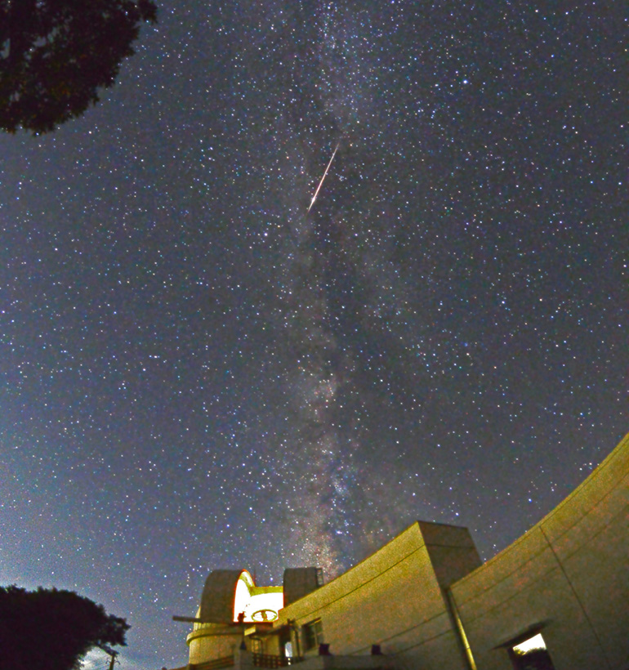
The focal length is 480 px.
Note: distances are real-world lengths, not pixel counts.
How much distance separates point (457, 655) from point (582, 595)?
483cm

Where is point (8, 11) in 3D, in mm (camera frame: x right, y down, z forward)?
(-6190, -6554, 9680)

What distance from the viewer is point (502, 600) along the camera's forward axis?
13664 mm

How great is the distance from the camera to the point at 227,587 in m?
26.0

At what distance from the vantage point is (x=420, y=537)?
1681 centimetres

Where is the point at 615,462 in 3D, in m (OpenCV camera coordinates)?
(6.86, 2.89, 10.90)

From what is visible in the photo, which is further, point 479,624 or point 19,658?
point 19,658

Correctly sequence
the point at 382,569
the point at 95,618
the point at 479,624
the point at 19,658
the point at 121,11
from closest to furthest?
the point at 121,11 → the point at 479,624 → the point at 382,569 → the point at 19,658 → the point at 95,618

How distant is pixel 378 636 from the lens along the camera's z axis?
16922mm

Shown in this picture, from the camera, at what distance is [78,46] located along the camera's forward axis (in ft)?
34.4

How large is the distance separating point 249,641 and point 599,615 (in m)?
18.1

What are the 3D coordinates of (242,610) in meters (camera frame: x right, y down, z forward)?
(-3.98, 15.19, 26.36)

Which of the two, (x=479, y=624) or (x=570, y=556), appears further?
(x=479, y=624)

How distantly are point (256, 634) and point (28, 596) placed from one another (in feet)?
41.0

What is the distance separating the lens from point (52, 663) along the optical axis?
893 inches

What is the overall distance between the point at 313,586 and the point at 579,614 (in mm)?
15839

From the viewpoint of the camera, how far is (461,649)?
14.2m

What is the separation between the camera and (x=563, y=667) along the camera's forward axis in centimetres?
1170

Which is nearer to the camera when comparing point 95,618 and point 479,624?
point 479,624

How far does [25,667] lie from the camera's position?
70.2 feet

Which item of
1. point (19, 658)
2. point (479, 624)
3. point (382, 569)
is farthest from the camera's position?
point (19, 658)

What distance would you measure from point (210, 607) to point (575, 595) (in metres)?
19.7

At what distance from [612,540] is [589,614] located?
2.00 meters
